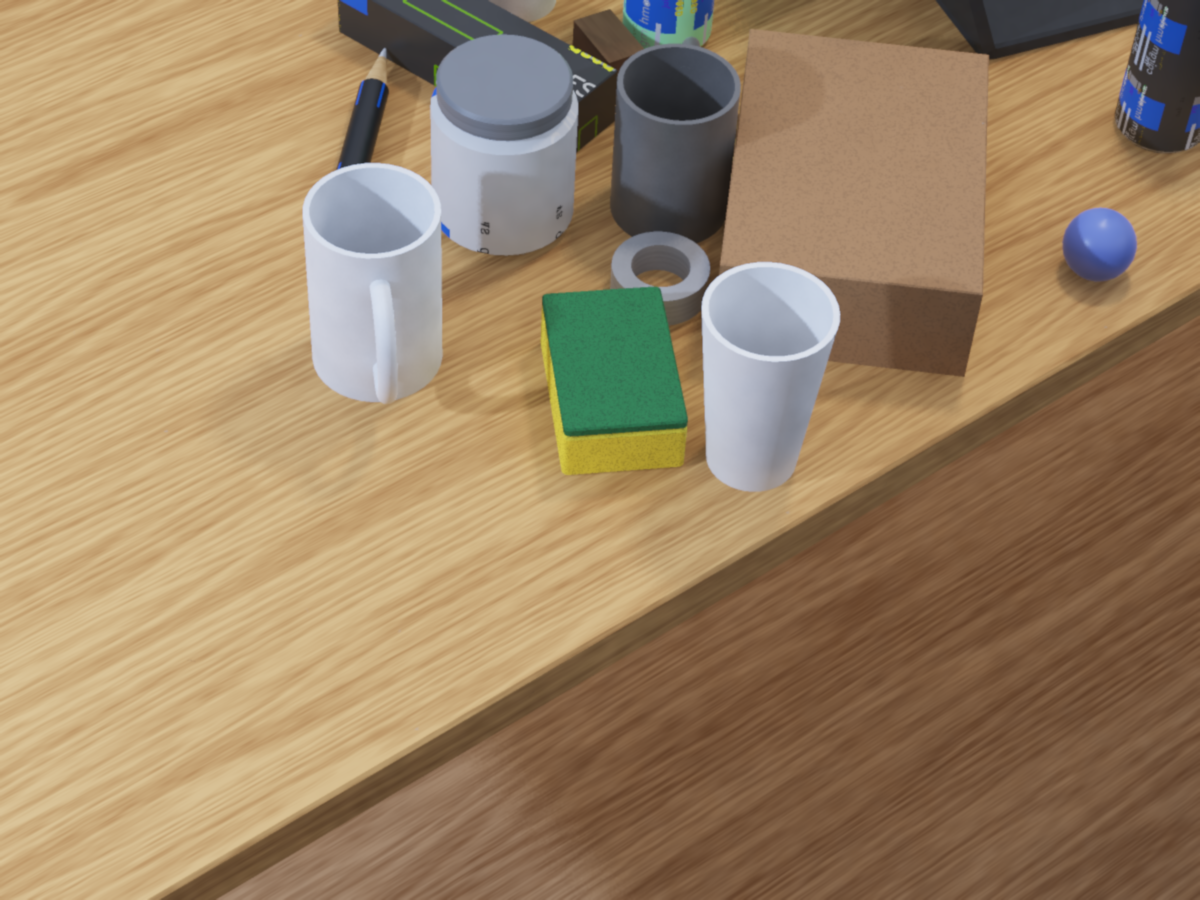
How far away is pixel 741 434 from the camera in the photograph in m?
1.200

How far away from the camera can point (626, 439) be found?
1221 millimetres

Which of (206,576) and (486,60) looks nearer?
(206,576)

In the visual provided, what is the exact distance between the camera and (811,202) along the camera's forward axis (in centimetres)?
128.6

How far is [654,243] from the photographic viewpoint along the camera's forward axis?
4.342ft

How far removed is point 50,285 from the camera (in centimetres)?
131.1

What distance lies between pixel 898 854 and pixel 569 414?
786 millimetres

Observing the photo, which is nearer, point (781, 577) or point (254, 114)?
point (254, 114)

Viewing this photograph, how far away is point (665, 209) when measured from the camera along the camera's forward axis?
132.8 centimetres

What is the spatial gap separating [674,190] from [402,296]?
184mm

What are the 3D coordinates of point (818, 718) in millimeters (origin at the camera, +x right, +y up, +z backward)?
(175, -215, -1969)

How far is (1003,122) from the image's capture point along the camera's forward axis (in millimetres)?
1429

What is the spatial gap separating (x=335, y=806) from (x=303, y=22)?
0.544 m

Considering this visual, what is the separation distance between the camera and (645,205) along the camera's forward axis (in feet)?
4.365

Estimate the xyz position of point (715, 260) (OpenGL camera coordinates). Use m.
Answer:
(0.063, 0.103, -1.344)

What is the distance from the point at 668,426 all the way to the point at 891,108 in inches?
9.65

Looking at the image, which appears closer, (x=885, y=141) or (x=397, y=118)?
(x=885, y=141)
